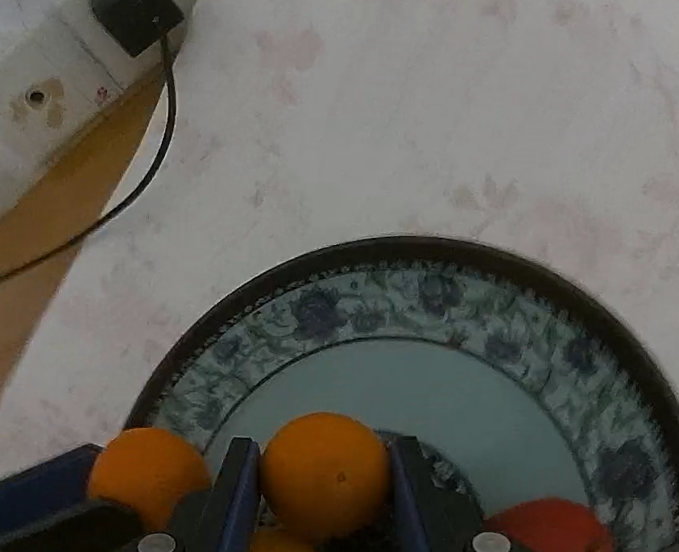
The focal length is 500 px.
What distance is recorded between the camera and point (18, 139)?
29.8cm

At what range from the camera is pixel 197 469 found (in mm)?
116

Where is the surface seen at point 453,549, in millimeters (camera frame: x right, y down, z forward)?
(20, 47, 75)

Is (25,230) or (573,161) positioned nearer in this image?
(573,161)

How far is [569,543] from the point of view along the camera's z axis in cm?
8.0

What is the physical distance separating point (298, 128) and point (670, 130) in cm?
15.5

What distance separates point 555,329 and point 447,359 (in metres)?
0.032

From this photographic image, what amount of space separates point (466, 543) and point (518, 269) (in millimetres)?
75

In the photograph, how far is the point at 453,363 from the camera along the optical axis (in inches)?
5.31

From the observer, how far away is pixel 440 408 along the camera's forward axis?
0.131m

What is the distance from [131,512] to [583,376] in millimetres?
116

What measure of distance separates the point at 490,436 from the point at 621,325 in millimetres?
45

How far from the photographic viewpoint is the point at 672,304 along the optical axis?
121mm

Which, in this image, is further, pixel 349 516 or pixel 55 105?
pixel 55 105

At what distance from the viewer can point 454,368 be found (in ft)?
0.440

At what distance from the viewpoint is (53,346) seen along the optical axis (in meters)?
0.223

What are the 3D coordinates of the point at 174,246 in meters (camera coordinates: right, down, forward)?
(-0.074, -0.014, 0.215)

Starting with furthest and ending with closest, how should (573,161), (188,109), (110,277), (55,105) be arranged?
1. (55,105)
2. (188,109)
3. (110,277)
4. (573,161)

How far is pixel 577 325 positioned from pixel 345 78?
151mm

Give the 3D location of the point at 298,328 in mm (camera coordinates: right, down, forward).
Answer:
(-13, 17, 156)

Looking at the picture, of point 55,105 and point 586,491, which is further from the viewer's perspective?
point 55,105

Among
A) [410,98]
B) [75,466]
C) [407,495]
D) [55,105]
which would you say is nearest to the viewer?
[407,495]

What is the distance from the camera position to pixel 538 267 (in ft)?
0.403
